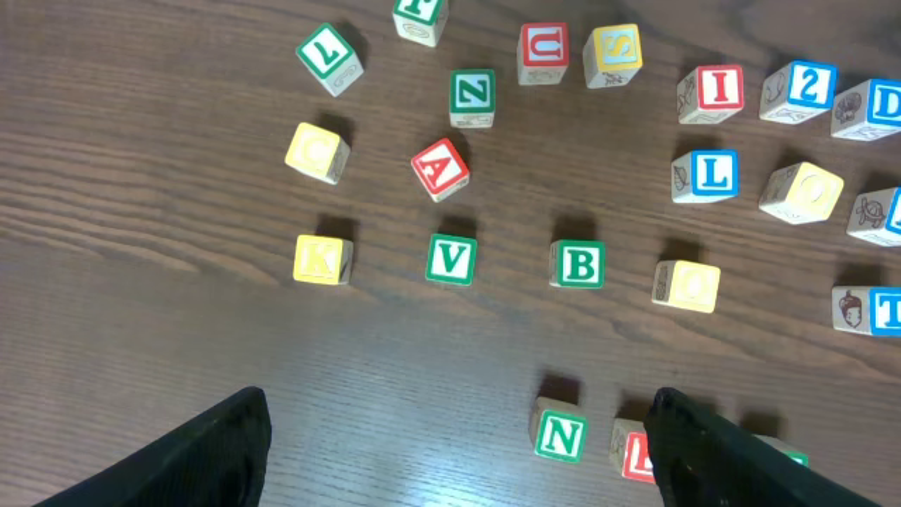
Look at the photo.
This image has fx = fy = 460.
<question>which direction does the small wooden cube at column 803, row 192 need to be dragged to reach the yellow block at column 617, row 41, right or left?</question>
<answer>left</answer>
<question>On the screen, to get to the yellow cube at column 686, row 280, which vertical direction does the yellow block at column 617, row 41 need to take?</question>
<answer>down</answer>
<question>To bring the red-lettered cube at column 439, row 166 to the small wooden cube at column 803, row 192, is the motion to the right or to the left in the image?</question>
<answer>right</answer>
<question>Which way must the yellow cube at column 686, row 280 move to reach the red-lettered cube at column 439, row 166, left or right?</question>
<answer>left</answer>
